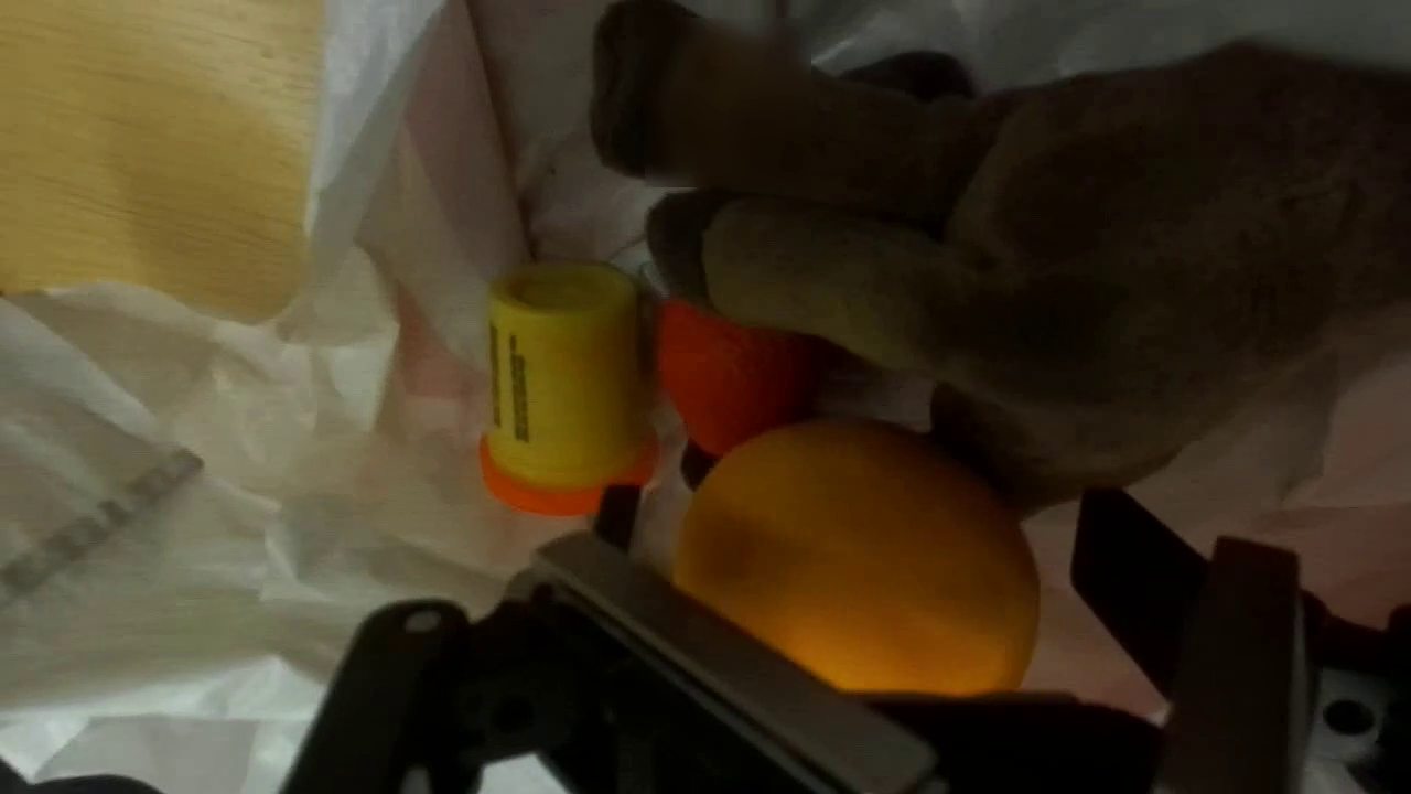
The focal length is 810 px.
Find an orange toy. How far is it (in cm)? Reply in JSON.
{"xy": [861, 564], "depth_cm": 15.3}
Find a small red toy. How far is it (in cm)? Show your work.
Location: (728, 376)
Endpoints: (659, 369), (814, 412)
Apparent size = sqrt((814 - 659)^2 + (412 - 369)^2) = 161 px
Real size ≈ 4.2 cm
Distance from the camera = focal length * real size / apparent size = 810 * 4.2 / 161 = 21.1 cm
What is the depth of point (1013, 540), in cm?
16.2
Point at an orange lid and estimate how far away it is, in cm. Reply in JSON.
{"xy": [547, 497], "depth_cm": 23.1}
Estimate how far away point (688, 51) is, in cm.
15.0
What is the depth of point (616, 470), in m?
0.23
